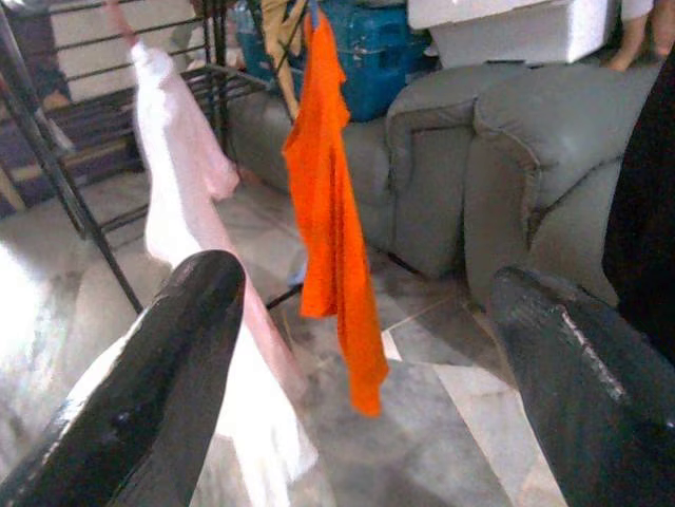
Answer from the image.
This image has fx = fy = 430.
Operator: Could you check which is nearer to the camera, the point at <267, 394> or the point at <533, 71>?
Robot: the point at <267, 394>
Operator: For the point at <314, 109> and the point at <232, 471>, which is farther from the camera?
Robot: the point at <232, 471>
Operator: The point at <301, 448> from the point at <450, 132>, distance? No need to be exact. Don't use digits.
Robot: sixty-three centimetres
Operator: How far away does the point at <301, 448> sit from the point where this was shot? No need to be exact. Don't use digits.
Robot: fifty-five centimetres
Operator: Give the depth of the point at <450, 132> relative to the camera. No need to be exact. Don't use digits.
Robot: eighty-three centimetres
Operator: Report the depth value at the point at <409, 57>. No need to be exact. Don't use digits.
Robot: ninety-five centimetres
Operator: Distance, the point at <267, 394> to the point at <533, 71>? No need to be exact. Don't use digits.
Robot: seventy-seven centimetres
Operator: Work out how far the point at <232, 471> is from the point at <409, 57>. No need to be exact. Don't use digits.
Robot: ninety-four centimetres
